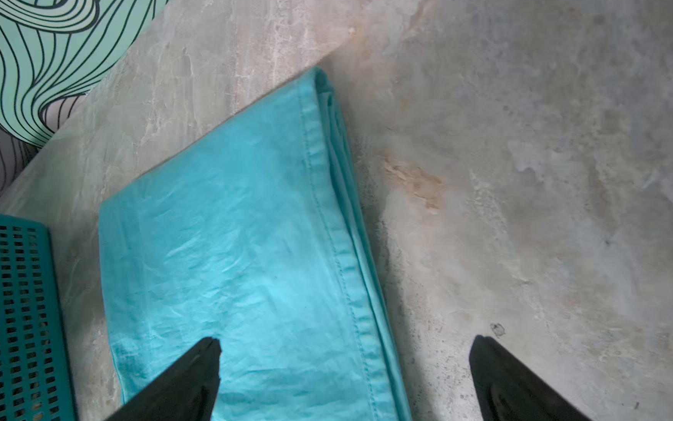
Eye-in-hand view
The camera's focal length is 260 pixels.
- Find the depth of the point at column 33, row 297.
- roughly 33.0 cm
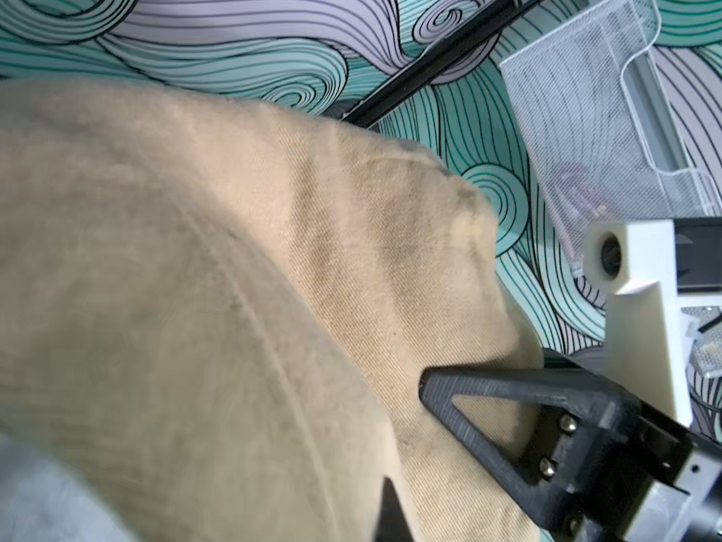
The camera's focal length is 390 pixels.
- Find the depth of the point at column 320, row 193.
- roughly 18.0 cm
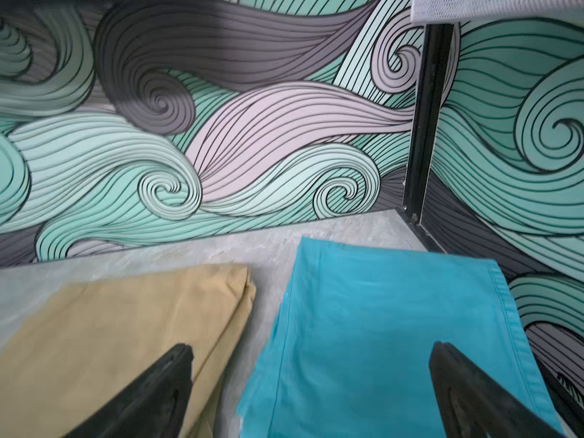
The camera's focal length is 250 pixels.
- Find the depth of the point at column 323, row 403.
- roughly 19.6 cm
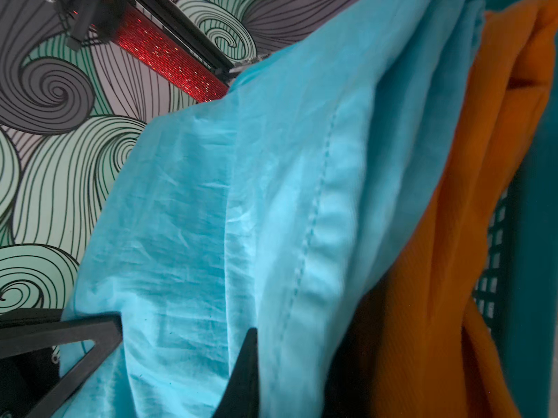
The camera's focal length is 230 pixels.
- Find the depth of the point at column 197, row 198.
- roughly 16.4 cm
